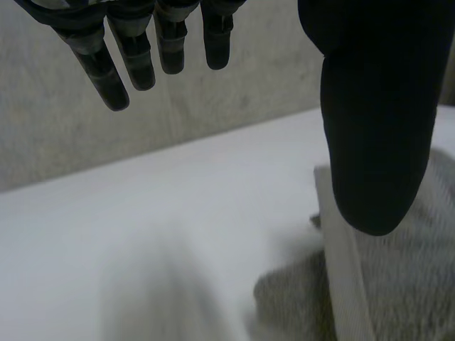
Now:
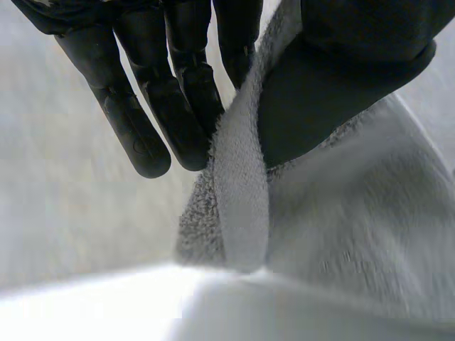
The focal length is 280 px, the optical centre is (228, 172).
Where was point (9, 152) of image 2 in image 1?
out of view
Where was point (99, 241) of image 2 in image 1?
[54, 133]
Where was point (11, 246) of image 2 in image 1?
out of view
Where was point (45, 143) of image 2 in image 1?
out of view
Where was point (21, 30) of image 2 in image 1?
out of view
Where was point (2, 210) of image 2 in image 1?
out of view
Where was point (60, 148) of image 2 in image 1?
out of view
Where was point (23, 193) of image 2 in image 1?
out of view
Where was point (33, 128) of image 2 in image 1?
out of view
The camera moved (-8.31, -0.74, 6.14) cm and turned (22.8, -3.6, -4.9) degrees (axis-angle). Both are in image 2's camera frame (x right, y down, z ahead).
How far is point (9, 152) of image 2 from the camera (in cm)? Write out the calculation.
Match in image 1: out of view, so can't triangulate
Estimated depth ≈ 50.8 cm
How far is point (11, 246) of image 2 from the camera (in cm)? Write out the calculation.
Match in image 1: out of view, so can't triangulate
Estimated depth ≈ 51.3 cm
